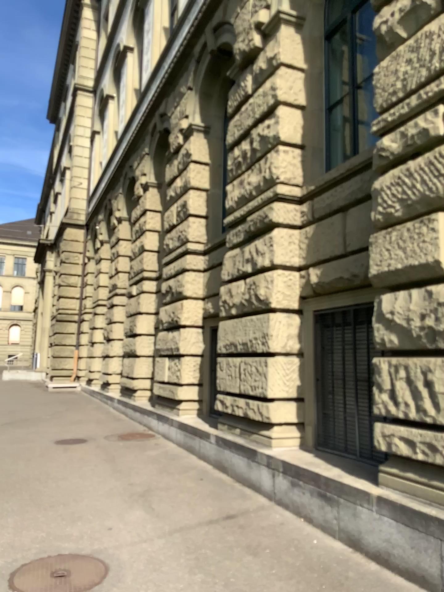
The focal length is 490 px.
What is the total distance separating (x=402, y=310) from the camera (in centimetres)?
365

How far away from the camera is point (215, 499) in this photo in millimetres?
4715

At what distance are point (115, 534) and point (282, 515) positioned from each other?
150 centimetres

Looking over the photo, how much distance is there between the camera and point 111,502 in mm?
4621

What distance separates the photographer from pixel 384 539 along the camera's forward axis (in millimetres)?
3465

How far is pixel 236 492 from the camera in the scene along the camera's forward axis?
4910 mm

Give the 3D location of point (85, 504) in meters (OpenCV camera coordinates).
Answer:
(-1.27, 2.01, 4.56)

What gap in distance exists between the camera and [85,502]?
4.61 metres

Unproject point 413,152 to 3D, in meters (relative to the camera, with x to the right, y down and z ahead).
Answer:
(1.51, -1.07, 3.81)

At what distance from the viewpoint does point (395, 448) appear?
3643 millimetres

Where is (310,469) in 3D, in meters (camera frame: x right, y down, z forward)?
(0.79, 1.60, 4.32)

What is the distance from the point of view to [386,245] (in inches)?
151

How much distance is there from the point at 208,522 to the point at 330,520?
3.41 feet

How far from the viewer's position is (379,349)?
154 inches
